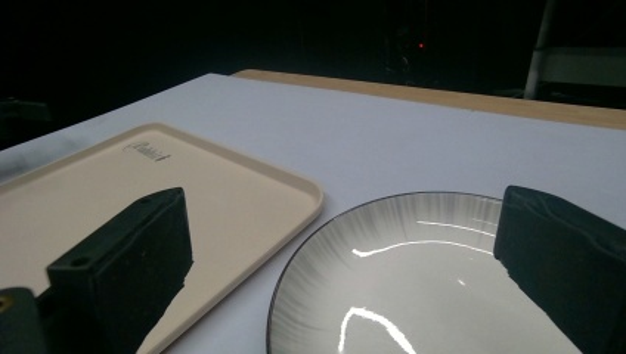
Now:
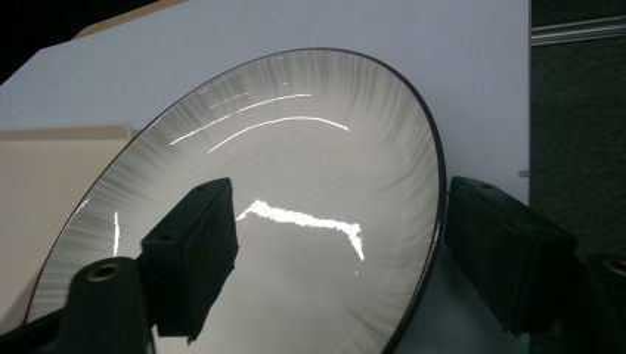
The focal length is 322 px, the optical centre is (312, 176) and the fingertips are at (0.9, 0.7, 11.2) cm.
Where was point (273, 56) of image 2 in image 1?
[496, 200]
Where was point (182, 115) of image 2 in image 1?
[392, 208]
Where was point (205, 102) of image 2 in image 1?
[415, 206]
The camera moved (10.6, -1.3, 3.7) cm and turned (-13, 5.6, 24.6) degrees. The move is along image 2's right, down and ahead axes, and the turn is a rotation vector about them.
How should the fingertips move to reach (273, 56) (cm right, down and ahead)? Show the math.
In image 1: (496, 200)
Lens distortion: small
With the camera's turn undone = (496, 200) rotated by (13, -5.6, -24.6) degrees = (441, 58)
Disparity in x = 441 - 273 = 168 px
Pixels from centre = 441 - 312 = 129 px
Depth = (focal length * move right - pixels from centre * move ahead) / disparity = (322 * 10.6 - 129 * 3.7) / 168 = (3413.2 - 477.3) / 168 = 2935.9 / 168 = 17.5 cm
Right of the camera = (x - centre x) * depth / focal length = (273 - 312) * 17.5 / 322 = -2.1 cm
Down from the camera = (y - centre y) * depth / focal length = (56 - 176) * 17.5 / 322 = -6.5 cm
From the fingertips = (right, down, depth) - fingertips = (-2.1, -6.5, 17.5) - (0.9, 0.7, 11.2) = (-3.0, -7.2, 6.3) cm
Between the fingers? no
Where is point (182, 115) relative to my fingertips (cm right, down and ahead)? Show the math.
In image 1: (392, 208)
Lens distortion: small
With the camera's turn undone = (392, 208) rotated by (13, -5.6, -24.6) degrees = (351, 107)
Disparity in x = 351 - 182 = 169 px
Pixels from centre = 351 - 312 = 39 px
Depth = (focal length * move right - pixels from centre * move ahead) / disparity = (322 * 10.6 - 39 * 3.7) / 169 = (3413.2 - 144.3) / 169 = 3268.9 / 169 = 19.3 cm
Right of the camera = (x - centre x) * depth / focal length = (182 - 312) * 19.3 / 322 = -7.8 cm
Down from the camera = (y - centre y) * depth / focal length = (115 - 176) * 19.3 / 322 = -3.7 cm
From the fingertips = (right, down, depth) - fingertips = (-7.8, -3.7, 19.3) - (0.9, 0.7, 11.2) = (-8.7, -4.4, 8.1) cm
Between the fingers? no
